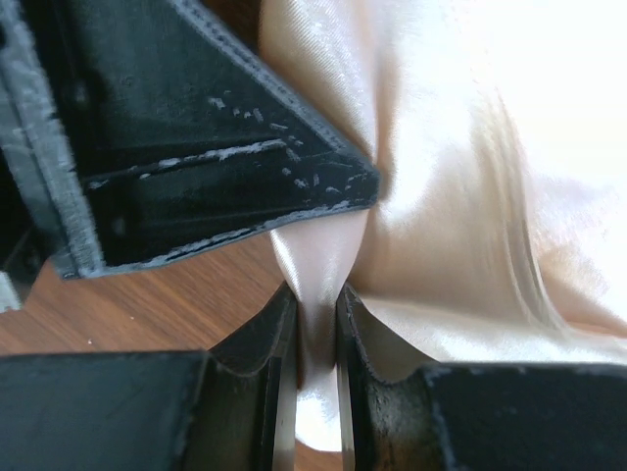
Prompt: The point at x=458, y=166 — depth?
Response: around 12.3cm

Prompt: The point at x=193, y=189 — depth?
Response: around 9.5cm

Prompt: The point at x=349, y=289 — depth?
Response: around 13.0cm

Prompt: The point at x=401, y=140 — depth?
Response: around 12.2cm

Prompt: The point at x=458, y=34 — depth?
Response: around 10.6cm

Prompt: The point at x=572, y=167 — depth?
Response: around 11.5cm

